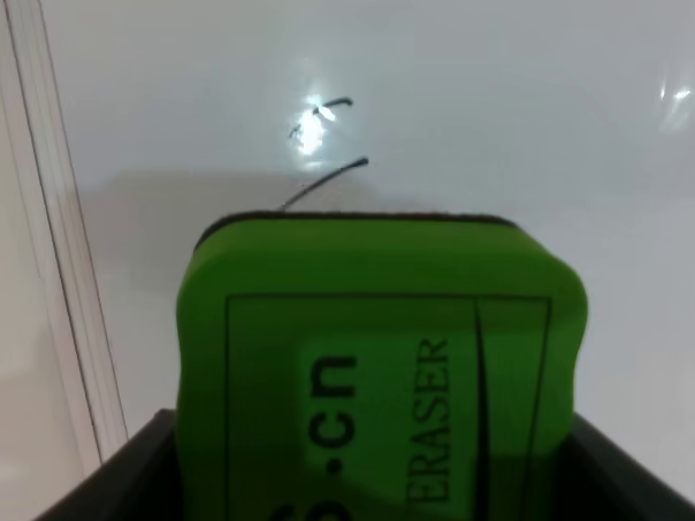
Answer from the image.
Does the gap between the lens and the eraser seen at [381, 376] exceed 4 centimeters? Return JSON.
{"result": true}
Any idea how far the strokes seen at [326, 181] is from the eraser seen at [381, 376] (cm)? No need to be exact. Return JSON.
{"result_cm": 17}
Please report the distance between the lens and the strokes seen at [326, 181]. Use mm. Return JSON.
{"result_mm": 256}
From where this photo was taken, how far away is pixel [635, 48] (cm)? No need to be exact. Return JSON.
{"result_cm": 27}
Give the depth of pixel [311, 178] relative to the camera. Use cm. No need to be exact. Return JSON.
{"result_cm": 25}
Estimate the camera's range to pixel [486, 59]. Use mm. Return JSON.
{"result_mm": 258}
